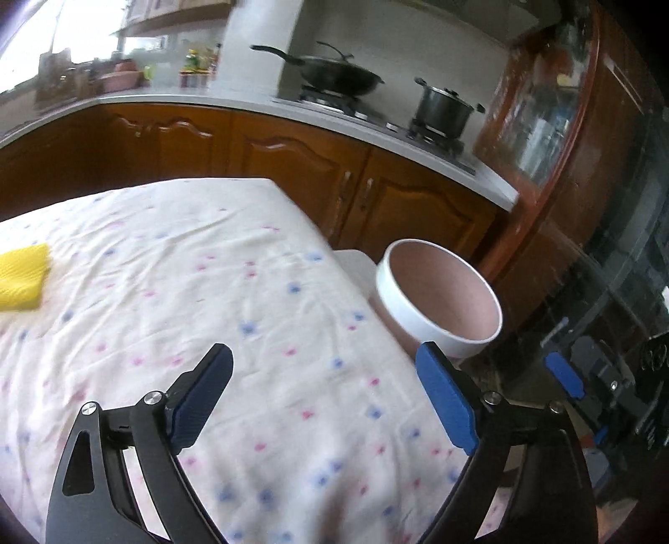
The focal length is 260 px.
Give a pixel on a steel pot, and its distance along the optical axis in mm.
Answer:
[443, 108], 705 mm

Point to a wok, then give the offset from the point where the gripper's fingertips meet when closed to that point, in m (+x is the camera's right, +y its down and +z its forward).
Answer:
(334, 75), offset (0.044, -0.745, 0.587)

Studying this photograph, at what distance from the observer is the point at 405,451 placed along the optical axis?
0.559 feet

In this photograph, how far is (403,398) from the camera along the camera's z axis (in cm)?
21.0

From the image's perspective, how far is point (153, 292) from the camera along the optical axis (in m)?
0.223

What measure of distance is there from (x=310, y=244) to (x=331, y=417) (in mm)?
220

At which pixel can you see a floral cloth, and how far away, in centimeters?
[187, 300], 22.9 centimeters

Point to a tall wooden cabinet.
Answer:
(564, 125)

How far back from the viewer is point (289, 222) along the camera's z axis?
1.194 feet

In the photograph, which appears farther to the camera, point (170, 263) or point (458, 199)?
point (458, 199)

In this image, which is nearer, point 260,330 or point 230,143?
point 260,330

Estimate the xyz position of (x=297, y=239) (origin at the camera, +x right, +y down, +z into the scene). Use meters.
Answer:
(-0.032, -0.047, 0.340)

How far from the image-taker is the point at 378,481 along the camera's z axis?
14.9 centimetres

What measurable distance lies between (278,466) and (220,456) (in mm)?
41

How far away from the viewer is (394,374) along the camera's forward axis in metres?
0.228

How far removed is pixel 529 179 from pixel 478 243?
304 mm

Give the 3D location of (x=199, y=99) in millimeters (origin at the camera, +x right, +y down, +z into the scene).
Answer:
(-421, -603, 662)

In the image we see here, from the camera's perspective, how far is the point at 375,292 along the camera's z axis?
0.332 metres

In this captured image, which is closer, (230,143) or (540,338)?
(230,143)

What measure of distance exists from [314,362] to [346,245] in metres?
0.699

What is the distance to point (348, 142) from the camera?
26.39 inches
